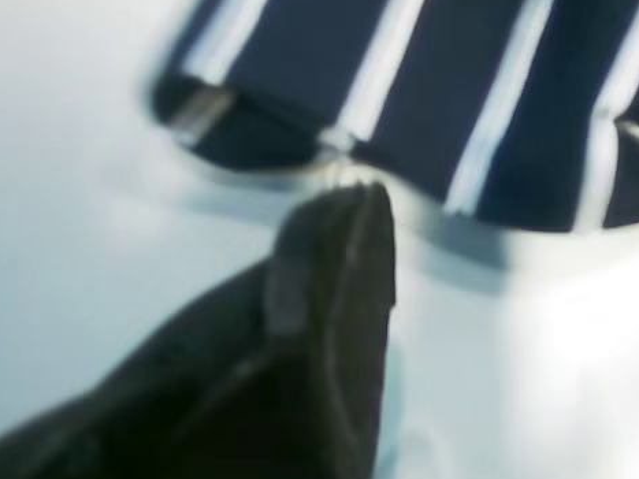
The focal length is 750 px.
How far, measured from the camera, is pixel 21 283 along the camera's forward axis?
0.176m

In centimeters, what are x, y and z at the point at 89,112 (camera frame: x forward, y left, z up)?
(17.7, 4.5, 2.6)

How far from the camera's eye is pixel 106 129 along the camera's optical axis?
176mm

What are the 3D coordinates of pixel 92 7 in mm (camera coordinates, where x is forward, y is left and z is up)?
(178, 44, 48)

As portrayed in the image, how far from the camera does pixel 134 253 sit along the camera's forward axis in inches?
6.85

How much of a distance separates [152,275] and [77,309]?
16mm

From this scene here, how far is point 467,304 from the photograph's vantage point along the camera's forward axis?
16.7cm

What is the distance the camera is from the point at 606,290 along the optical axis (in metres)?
0.163

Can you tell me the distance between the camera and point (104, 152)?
176mm

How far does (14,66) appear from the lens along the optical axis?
0.587 feet

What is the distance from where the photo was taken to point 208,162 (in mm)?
174

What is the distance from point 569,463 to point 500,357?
3.0 cm
